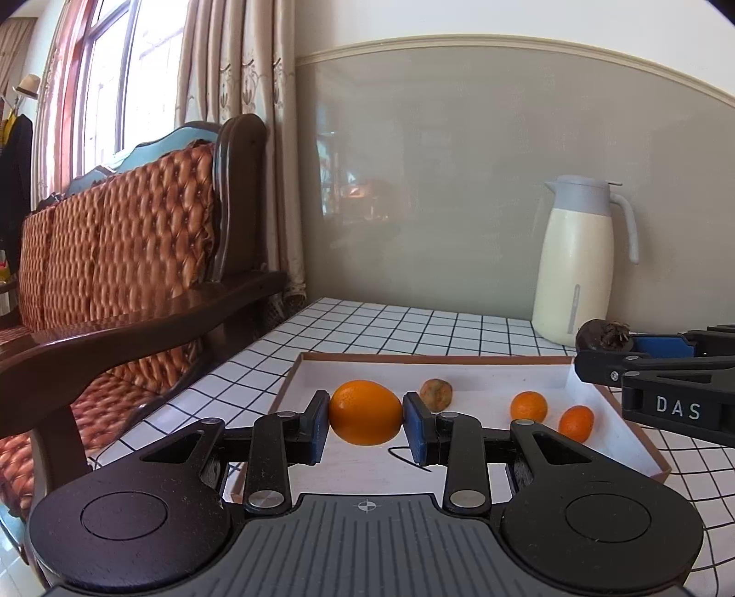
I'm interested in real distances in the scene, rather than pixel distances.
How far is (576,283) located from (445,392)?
294mm

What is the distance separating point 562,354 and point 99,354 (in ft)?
2.10

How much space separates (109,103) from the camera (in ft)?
3.57

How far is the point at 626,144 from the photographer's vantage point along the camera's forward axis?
0.46 meters

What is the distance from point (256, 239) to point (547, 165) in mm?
624

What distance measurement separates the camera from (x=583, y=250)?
0.45 meters

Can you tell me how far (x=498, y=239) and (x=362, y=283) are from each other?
0.30 m

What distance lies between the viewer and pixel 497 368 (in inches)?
14.86

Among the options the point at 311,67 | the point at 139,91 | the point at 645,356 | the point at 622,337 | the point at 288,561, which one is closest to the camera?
the point at 288,561

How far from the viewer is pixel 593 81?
0.44 m

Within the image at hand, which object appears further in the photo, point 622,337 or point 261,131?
point 261,131

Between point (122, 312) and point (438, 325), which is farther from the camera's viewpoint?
point (122, 312)

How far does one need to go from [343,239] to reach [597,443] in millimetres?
615

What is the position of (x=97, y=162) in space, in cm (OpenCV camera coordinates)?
(-142.6, -81.7, 126.0)

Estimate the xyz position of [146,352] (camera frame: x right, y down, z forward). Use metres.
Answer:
(-0.290, 0.047, 0.386)

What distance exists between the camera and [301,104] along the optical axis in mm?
660

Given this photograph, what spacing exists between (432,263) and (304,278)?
0.29m

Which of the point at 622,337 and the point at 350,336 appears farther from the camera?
the point at 350,336

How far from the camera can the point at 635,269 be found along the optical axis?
1.737 ft

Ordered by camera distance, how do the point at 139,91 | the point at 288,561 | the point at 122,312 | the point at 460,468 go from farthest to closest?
1. the point at 139,91
2. the point at 122,312
3. the point at 460,468
4. the point at 288,561

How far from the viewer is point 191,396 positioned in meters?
0.38

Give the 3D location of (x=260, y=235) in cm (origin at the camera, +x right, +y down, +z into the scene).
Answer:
(-23.2, -17.8, 71.3)

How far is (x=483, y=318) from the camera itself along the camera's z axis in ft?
2.05
